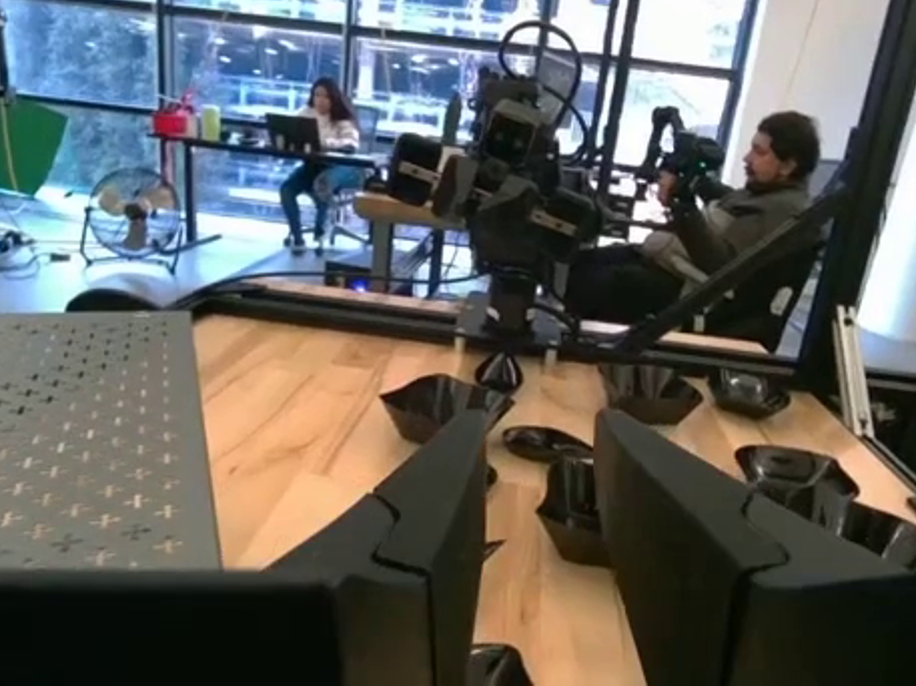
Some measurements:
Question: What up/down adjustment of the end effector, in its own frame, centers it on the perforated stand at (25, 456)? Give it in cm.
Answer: 5.3 cm down

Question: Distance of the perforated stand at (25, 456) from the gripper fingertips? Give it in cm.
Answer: 18.6 cm

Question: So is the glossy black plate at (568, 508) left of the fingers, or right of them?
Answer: right

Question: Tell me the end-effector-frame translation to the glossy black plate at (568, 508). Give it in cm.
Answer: 4.1 cm to the right, then 19.0 cm down, then 25.2 cm forward

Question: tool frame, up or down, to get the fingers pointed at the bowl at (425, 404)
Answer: down

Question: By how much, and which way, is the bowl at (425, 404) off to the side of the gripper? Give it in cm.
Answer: 6.2 cm to the left

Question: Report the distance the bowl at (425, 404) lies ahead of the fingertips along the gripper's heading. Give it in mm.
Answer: 401 mm

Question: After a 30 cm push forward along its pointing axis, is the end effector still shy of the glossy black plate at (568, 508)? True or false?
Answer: false

